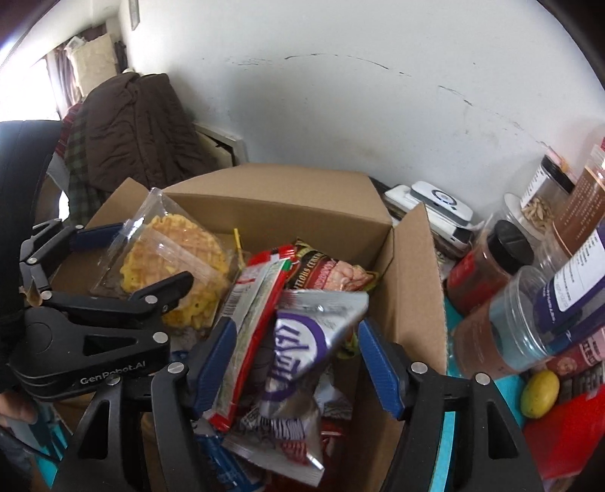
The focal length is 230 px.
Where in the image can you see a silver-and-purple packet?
(303, 341)

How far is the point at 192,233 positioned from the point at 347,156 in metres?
0.34

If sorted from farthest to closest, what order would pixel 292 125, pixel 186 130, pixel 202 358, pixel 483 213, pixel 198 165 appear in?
pixel 198 165 > pixel 186 130 > pixel 292 125 > pixel 483 213 > pixel 202 358

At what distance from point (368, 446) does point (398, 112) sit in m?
0.39

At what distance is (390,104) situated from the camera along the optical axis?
27.6cm

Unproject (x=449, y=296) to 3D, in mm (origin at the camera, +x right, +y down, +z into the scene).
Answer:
(179, 45, 232)

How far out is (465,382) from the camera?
0.211 feet

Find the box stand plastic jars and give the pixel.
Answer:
(529, 333)

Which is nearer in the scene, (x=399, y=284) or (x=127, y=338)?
(x=127, y=338)

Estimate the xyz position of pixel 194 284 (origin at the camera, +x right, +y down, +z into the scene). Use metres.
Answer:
(-0.080, 0.020, 0.167)

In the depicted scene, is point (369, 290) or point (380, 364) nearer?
point (380, 364)

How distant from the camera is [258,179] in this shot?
0.26 m

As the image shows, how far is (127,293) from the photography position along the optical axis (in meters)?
0.14

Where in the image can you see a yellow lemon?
(540,394)

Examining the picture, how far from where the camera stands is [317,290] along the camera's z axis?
15.3 centimetres

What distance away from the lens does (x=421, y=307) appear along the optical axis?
11.2 centimetres

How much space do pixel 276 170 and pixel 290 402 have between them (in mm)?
306

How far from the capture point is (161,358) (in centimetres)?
8.6

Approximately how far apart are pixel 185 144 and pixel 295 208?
0.60 m

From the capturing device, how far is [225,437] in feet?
0.34

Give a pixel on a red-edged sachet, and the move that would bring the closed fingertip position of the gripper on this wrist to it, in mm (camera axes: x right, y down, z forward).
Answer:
[250,326], offset (-31, 6, 10)
